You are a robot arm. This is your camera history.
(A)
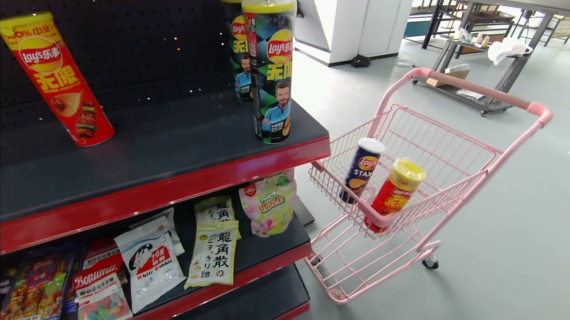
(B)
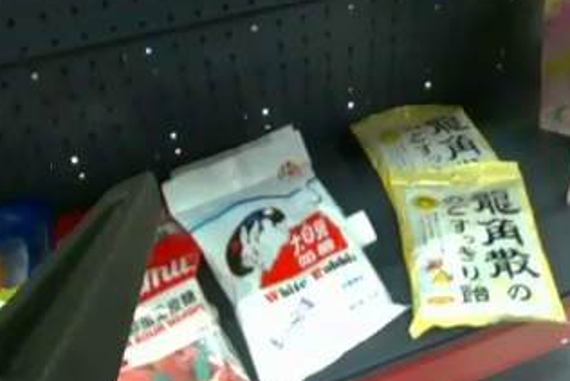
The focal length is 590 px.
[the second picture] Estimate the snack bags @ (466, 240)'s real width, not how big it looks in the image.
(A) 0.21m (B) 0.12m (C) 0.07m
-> B
